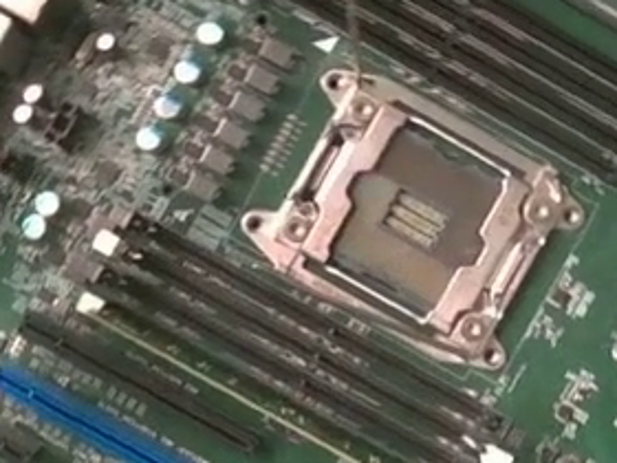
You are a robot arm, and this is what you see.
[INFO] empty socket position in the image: column 415, row 221
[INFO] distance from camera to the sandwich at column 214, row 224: Sandwich not found.
